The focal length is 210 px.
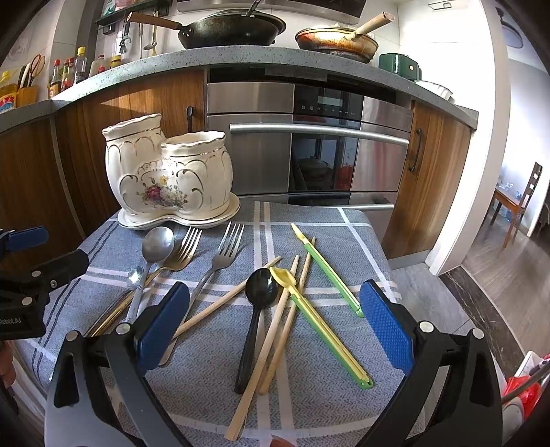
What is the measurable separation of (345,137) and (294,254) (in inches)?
16.17

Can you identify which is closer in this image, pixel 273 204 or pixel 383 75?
pixel 273 204

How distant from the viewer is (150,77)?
0.33 metres

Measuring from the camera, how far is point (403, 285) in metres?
0.83

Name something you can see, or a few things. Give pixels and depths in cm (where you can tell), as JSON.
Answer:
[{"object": "steel oven", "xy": [309, 154], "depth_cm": 51.7}, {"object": "cream ceramic utensil holder", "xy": [164, 178], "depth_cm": 21.8}, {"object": "silver fork", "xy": [223, 254], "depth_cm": 23.6}, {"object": "floor", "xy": [498, 275]}, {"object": "silver spoon", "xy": [156, 245], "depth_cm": 21.6}, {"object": "black spoon", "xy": [259, 296], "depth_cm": 18.0}]

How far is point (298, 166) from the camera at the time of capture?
1.739ft

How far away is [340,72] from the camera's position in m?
0.38

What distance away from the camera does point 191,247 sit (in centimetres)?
23.8

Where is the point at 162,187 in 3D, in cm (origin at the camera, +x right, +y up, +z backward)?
(-13.1, 4.5, -22.4)

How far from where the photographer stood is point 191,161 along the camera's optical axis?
210 millimetres

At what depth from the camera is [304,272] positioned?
21.3cm

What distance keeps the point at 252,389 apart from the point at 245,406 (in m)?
0.01

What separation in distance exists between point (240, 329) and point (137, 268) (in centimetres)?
13.1

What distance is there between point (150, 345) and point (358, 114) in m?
0.60

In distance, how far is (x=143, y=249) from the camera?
0.21m

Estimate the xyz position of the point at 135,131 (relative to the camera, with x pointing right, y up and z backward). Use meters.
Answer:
(-0.156, 0.107, -0.186)

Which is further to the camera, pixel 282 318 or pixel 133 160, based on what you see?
pixel 133 160

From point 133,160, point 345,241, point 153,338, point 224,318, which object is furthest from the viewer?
point 345,241
